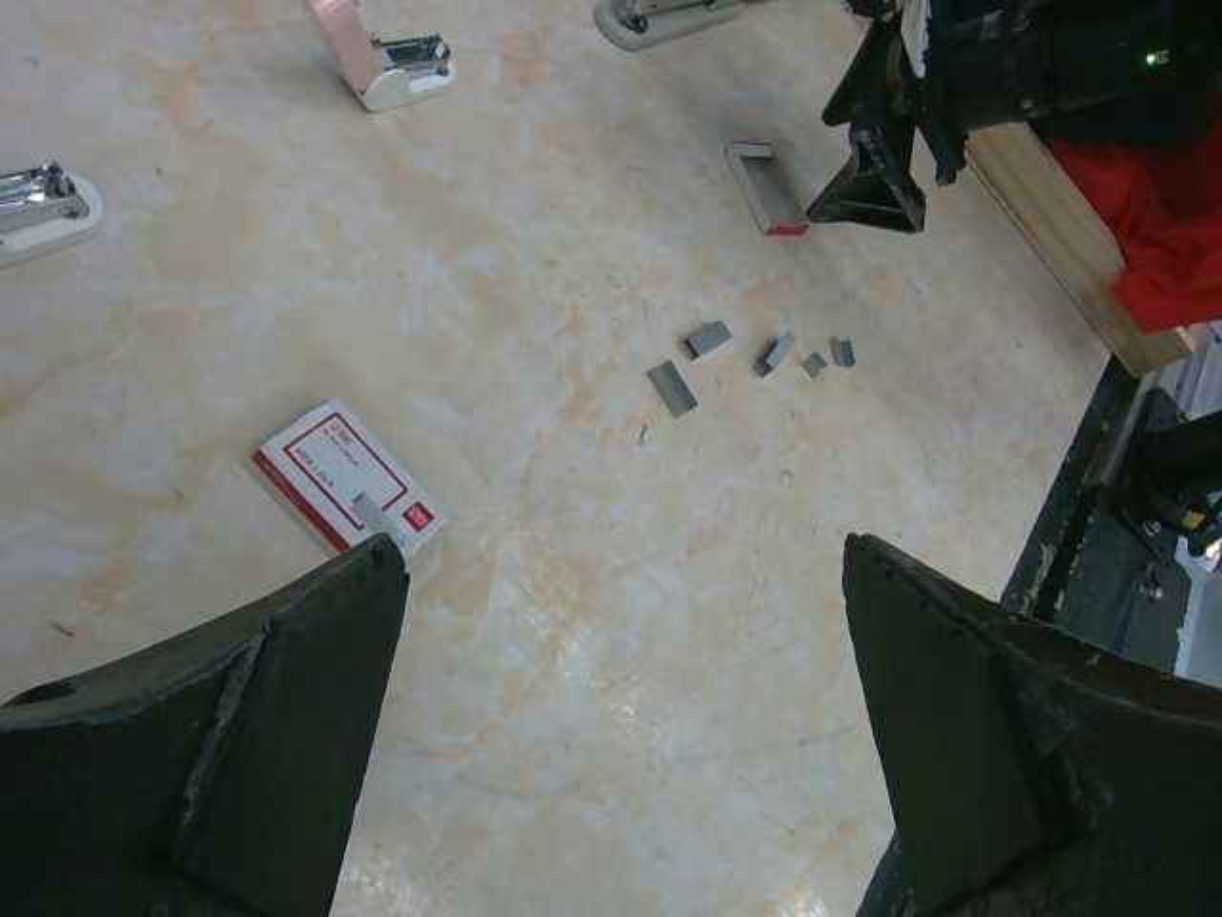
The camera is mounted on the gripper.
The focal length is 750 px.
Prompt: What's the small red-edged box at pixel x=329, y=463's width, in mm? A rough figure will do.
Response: 39

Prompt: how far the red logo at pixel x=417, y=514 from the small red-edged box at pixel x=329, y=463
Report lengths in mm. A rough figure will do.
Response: 39

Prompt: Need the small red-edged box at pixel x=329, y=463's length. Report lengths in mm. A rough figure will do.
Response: 68

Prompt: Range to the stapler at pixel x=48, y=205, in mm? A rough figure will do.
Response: 269

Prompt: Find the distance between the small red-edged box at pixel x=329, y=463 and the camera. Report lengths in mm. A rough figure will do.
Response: 287

